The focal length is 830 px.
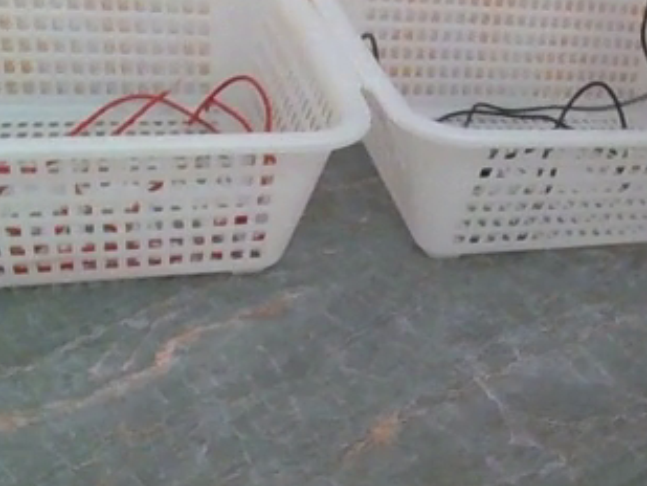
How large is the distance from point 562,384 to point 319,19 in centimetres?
26.2

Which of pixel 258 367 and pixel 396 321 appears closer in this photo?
pixel 258 367

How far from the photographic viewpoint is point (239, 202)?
418mm

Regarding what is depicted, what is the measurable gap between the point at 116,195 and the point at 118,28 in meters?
0.23

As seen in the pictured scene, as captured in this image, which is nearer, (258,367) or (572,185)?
(258,367)

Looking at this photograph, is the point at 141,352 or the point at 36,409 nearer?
the point at 36,409

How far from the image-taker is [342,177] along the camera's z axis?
0.57 meters

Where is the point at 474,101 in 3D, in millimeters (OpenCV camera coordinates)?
(124, -116, 667)

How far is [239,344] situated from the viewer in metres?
0.42

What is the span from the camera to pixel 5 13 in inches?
22.17

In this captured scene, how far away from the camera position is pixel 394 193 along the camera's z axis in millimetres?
519

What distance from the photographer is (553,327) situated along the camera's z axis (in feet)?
1.49

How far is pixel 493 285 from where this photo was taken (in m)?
0.48

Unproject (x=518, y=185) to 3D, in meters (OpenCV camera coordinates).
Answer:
(0.108, -0.032, 0.447)

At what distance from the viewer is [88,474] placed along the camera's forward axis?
35.0 centimetres

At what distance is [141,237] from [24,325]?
70 millimetres

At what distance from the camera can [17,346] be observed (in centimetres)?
40.8

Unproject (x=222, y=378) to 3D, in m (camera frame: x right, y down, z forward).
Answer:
(-0.047, 0.065, 0.401)

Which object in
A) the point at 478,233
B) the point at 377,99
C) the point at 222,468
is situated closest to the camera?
the point at 222,468

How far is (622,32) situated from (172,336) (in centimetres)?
46.9

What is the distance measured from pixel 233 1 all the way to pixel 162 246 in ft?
0.75

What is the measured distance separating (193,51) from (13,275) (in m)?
0.24

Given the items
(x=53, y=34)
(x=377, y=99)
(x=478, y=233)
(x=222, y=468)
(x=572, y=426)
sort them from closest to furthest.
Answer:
(x=222, y=468), (x=572, y=426), (x=377, y=99), (x=478, y=233), (x=53, y=34)
